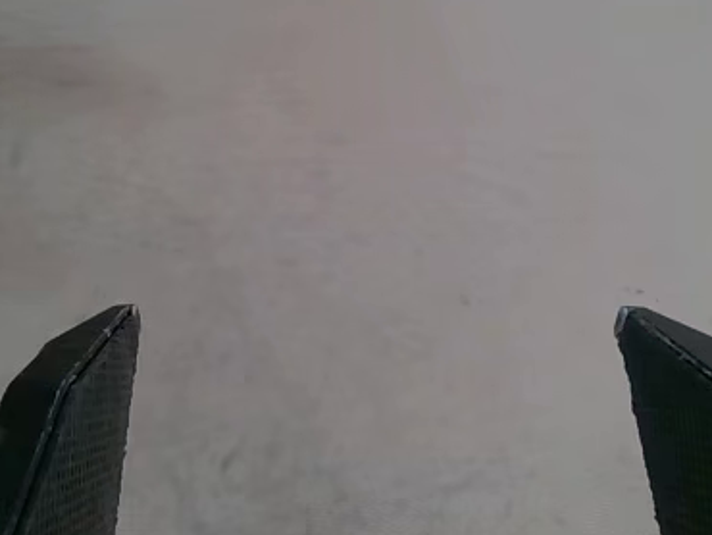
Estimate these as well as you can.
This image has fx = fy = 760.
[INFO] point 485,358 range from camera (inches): 7.5
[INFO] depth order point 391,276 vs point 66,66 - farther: point 66,66
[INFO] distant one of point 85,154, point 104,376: point 85,154
